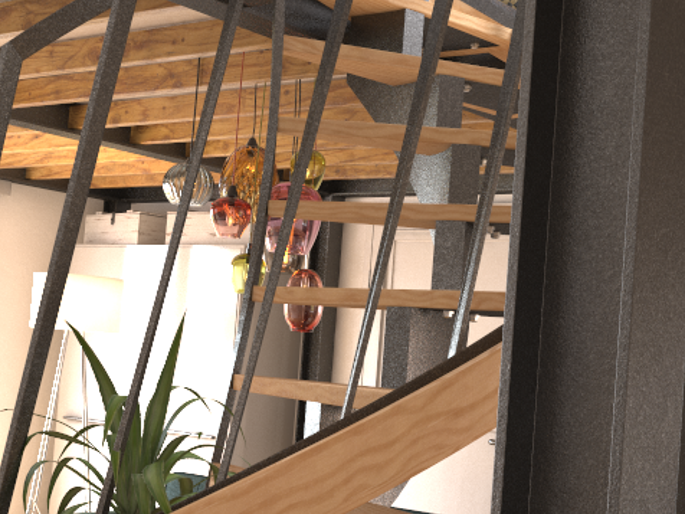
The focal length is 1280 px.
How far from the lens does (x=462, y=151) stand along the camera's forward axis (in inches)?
132

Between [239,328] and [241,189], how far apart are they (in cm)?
147

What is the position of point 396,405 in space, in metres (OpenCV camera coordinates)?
(0.10, 0.27, 2.29)

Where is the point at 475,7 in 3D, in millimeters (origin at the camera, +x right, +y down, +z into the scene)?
(434, -813, 4212)

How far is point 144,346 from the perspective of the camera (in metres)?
2.28

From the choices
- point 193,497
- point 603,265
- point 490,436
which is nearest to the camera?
point 603,265

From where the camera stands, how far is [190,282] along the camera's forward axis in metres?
7.51

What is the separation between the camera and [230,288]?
731 cm

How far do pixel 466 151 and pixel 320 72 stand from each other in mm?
1055

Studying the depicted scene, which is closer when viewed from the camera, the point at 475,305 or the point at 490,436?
the point at 475,305

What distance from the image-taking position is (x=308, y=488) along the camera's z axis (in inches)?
87.6

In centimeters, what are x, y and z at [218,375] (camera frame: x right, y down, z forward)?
(-72, 68, 730)

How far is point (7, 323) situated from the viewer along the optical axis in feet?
26.5

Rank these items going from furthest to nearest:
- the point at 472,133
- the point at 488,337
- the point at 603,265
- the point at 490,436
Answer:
the point at 490,436, the point at 472,133, the point at 488,337, the point at 603,265

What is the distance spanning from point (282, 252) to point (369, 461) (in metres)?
0.41

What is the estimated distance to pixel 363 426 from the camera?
2.26 m

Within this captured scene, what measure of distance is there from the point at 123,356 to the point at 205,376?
2.33 feet

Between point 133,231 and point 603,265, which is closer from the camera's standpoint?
point 603,265

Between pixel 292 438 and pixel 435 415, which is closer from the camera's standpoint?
pixel 435 415

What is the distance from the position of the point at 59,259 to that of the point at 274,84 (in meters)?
1.23

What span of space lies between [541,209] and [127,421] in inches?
45.6

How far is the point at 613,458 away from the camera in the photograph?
1.20 meters

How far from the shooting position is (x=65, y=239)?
2310 mm
